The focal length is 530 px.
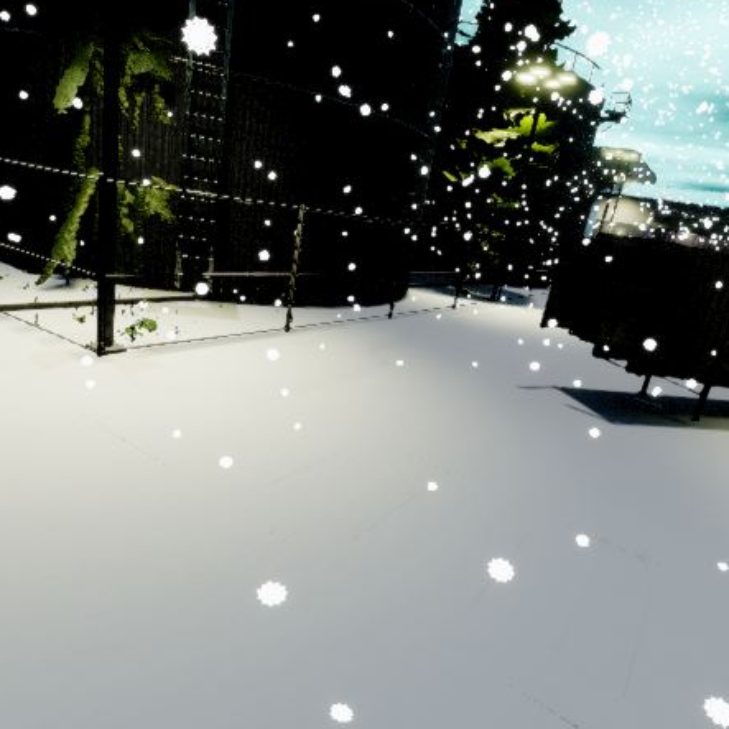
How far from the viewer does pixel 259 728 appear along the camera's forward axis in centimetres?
357

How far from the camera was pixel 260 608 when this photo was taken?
15.0 feet

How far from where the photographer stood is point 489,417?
33.6 ft

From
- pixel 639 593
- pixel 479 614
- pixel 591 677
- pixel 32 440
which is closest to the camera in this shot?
pixel 591 677

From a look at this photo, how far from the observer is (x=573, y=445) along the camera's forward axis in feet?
31.4

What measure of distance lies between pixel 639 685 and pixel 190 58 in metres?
15.0

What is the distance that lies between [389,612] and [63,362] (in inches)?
286

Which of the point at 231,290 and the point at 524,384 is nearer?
the point at 524,384

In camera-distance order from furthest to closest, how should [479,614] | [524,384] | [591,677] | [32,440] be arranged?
[524,384] → [32,440] → [479,614] → [591,677]

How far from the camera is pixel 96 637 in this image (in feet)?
13.2

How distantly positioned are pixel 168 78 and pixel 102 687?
44.3 feet

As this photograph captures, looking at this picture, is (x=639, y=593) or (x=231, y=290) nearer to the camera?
(x=639, y=593)

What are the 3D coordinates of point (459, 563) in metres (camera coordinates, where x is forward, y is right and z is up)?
(5.67, 1.03, -2.16)

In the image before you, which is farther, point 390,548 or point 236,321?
point 236,321

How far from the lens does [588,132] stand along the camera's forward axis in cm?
3384

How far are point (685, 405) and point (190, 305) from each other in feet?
43.7

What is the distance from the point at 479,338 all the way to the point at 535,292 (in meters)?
17.5

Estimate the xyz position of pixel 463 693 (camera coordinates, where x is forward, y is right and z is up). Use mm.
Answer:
(4089, 775, -2588)

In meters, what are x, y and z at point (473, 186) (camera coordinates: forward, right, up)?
(26.51, 5.43, 8.84)

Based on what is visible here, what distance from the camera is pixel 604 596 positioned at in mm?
5542

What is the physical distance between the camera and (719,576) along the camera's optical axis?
627 centimetres

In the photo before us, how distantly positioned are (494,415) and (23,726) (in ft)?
28.3

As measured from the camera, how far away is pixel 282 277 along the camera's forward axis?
16.0 m
